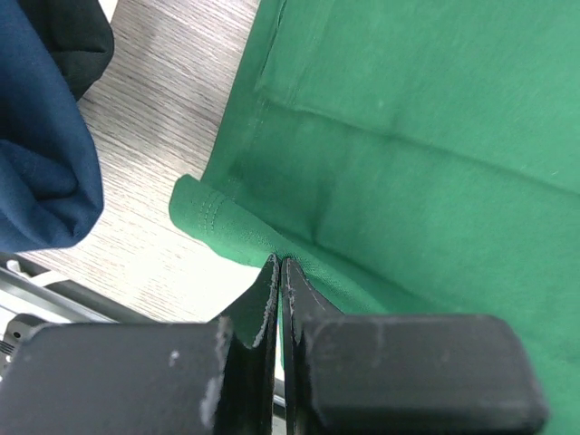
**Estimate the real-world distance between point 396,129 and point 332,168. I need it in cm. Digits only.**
4.2

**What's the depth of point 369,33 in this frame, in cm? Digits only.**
18.7

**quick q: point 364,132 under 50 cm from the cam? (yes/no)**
yes

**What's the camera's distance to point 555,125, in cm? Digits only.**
19.5

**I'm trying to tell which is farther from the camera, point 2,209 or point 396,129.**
point 396,129

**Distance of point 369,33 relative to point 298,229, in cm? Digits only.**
11.7

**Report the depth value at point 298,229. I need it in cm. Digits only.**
22.5

